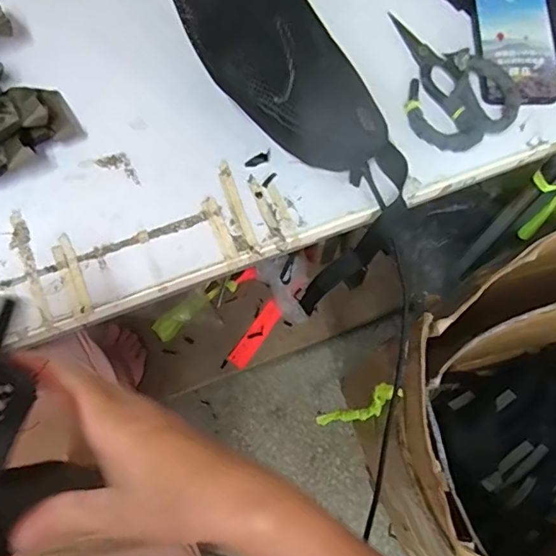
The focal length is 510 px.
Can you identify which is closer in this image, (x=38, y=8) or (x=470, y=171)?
(x=470, y=171)

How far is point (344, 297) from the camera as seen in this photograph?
40.03 inches

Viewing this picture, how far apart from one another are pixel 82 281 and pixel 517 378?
3.125ft

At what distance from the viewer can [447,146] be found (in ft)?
1.709

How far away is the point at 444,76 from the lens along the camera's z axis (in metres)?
0.545

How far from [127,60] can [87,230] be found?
205 mm

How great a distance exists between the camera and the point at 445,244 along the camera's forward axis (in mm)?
940

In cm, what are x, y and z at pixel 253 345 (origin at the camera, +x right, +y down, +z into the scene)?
(-5.1, 13.8, 101.3)

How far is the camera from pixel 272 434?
3.710 feet

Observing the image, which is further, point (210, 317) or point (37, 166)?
point (210, 317)

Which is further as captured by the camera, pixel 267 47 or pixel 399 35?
pixel 399 35

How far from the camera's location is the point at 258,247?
48.5cm

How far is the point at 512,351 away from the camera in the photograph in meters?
1.127

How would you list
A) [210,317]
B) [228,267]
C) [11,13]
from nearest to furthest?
[228,267], [11,13], [210,317]

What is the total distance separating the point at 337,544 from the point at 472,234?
0.744 metres

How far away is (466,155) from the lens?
20.56 inches

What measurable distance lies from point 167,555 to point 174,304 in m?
0.605

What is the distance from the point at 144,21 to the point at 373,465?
3.049ft

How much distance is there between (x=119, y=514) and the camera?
0.262 metres

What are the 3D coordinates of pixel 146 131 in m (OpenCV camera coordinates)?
(-0.135, -0.149, 0.532)

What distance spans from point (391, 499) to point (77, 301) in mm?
620

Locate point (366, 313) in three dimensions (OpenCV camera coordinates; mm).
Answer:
(180, 73, 1038)

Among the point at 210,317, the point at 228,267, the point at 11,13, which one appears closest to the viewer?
the point at 228,267
